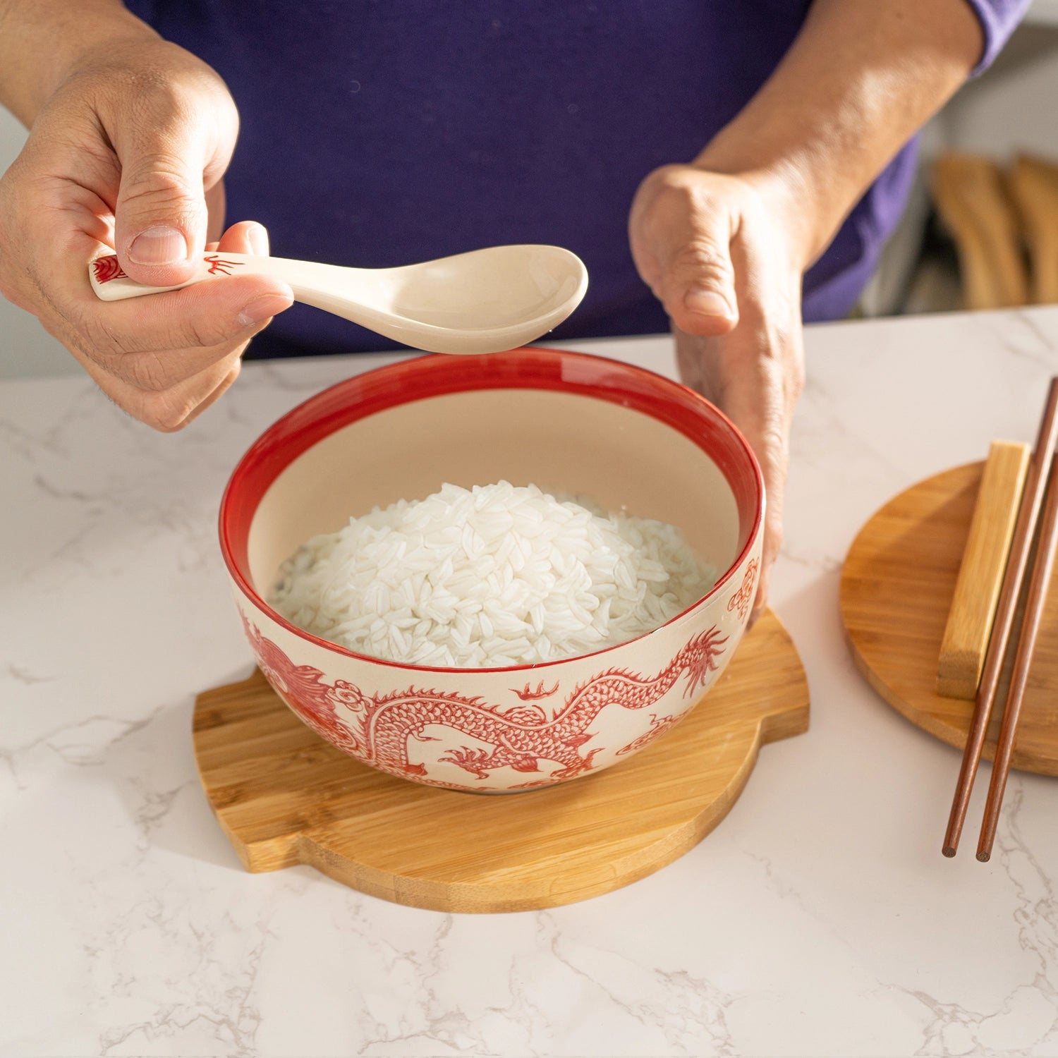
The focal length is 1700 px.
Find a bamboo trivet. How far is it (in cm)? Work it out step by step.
Position in the image: (494, 831)
Opposite edges: (223, 822), (807, 725)
Span in pixels = sqrt((807 - 223)^2 + (822 - 725)^2) = 592 px
Physical span ≈ 17.5 cm
Distance from the camera = focal length * physical span / span in pixels = 1700 * 17.5 / 592 = 50.3 cm
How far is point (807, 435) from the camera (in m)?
0.66
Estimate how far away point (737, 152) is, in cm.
66.1
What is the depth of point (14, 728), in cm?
54.9
